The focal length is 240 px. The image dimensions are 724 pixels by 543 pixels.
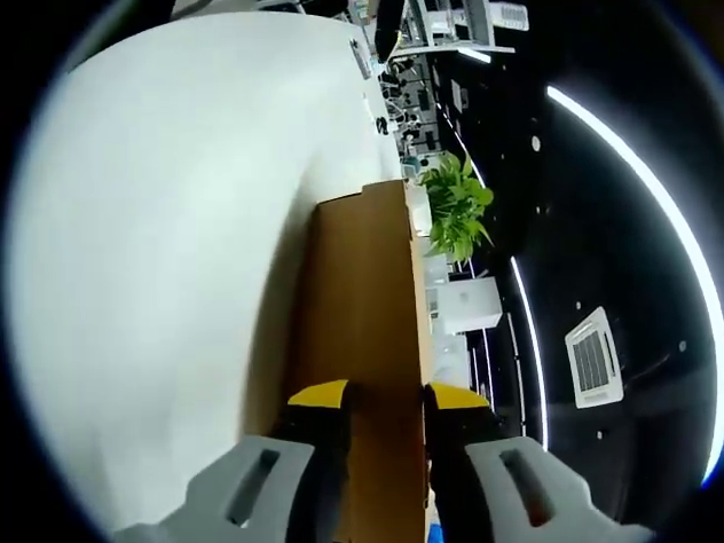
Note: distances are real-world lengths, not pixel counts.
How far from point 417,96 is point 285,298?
6275mm

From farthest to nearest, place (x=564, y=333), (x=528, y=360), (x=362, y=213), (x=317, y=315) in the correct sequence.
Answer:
(x=528, y=360), (x=564, y=333), (x=362, y=213), (x=317, y=315)

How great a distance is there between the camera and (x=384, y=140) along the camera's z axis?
2.889 feet

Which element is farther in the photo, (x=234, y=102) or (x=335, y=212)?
(x=335, y=212)

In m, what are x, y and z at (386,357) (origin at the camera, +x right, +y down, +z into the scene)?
(0.013, 0.046, 0.121)

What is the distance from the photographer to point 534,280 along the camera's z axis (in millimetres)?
3152

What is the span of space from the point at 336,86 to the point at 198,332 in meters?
0.457

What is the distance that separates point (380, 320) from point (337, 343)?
2.9 cm

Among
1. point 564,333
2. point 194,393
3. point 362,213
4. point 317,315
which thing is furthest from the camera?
point 564,333

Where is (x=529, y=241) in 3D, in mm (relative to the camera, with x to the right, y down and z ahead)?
(2670, -506, 3166)

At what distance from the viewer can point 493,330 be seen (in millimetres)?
4945

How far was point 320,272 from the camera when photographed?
0.585ft

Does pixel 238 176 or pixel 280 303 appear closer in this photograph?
pixel 238 176

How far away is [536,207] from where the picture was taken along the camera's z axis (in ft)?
9.170

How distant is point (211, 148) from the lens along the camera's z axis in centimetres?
11.0

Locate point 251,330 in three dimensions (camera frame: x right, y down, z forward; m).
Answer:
(-0.068, 0.036, 0.134)

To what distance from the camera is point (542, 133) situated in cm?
213.4

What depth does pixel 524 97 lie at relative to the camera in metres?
2.189

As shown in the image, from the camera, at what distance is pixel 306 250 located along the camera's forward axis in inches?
8.35

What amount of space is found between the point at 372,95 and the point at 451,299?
192.44 inches

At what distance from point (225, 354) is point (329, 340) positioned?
6.3 cm

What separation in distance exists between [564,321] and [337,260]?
354.4 cm

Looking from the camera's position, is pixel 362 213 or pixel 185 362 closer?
pixel 185 362
